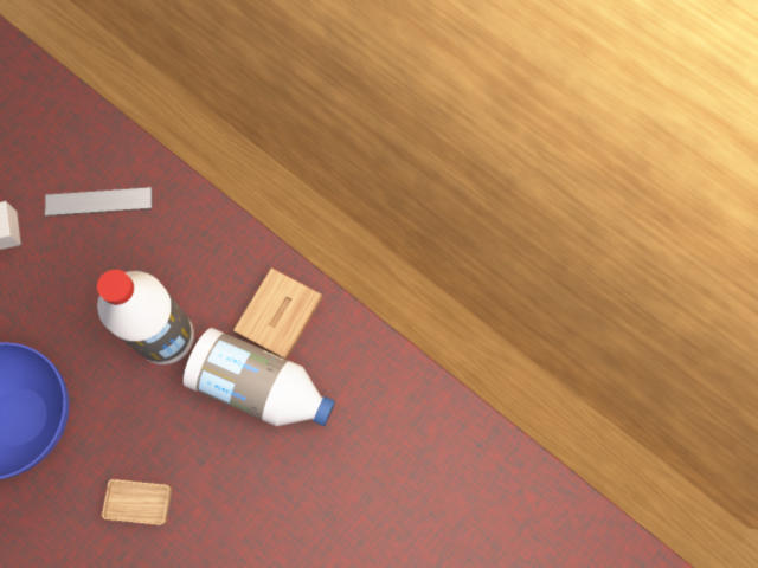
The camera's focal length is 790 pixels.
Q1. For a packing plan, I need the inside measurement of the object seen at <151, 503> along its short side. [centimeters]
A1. 4 centimetres

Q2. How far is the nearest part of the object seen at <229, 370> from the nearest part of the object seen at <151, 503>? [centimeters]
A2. 10 centimetres

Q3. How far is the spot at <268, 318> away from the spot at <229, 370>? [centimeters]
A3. 9 centimetres

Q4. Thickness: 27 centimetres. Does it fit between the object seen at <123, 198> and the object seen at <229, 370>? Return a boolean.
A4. False

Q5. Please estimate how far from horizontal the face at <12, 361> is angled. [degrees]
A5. 54 deg

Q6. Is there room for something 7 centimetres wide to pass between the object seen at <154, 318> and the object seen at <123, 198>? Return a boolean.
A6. True

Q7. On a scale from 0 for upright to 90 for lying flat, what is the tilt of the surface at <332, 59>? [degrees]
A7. 0 deg

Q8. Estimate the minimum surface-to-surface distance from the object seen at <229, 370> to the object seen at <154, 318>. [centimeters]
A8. 2 centimetres

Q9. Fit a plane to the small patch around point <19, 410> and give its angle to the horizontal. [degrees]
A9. 0 deg

